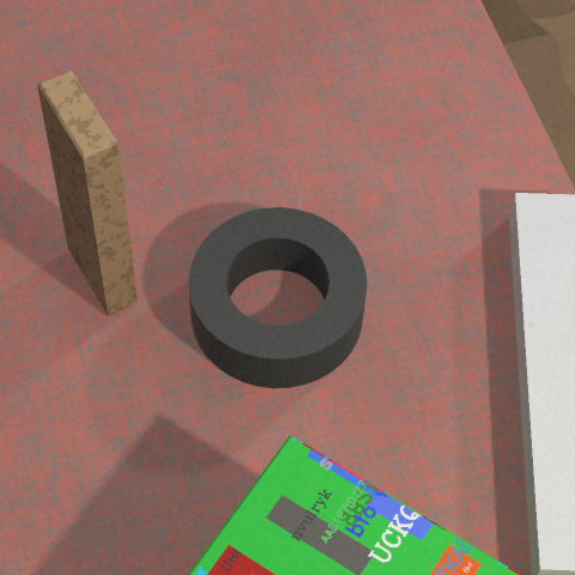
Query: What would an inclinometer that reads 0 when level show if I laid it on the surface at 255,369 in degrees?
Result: 90
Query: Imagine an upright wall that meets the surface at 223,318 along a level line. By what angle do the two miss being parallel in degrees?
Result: 90
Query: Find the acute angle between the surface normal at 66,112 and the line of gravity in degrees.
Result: 2
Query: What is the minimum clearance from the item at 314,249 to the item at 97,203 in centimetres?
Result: 1.7
